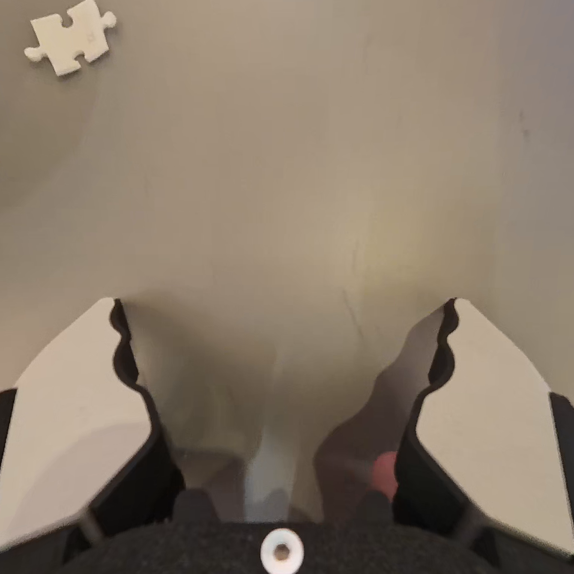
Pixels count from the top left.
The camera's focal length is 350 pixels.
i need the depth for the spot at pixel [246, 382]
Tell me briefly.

Approximately 13.1 centimetres.

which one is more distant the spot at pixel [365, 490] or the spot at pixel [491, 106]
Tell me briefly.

That would be the spot at pixel [491, 106].

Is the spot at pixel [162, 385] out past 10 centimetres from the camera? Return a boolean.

True

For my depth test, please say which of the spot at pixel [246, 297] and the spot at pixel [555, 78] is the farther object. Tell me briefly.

The spot at pixel [555, 78] is the farther one.

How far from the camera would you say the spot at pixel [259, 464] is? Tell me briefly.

It's 12.4 centimetres away.

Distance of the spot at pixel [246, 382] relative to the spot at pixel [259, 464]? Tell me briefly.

approx 3.1 centimetres

